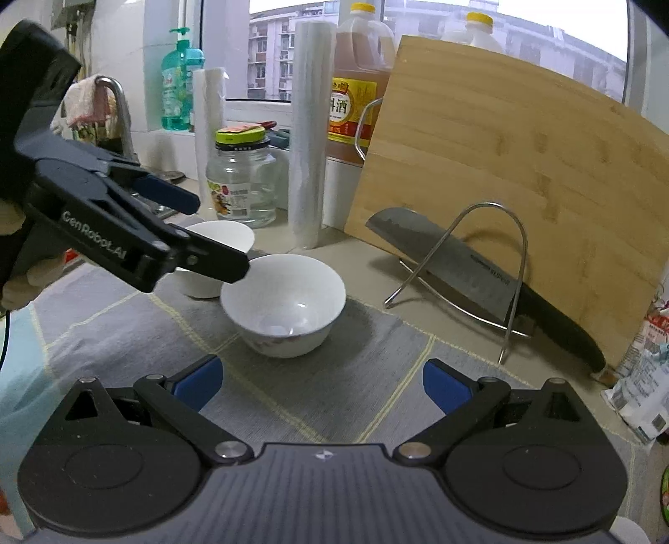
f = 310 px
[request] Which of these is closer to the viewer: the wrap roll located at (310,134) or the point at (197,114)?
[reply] The wrap roll located at (310,134).
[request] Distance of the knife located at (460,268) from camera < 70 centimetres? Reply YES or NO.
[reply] YES.
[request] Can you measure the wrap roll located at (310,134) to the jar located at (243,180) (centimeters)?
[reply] About 12.4 centimetres.
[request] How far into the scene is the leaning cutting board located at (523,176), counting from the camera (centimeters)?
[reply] About 23.3 centimetres.
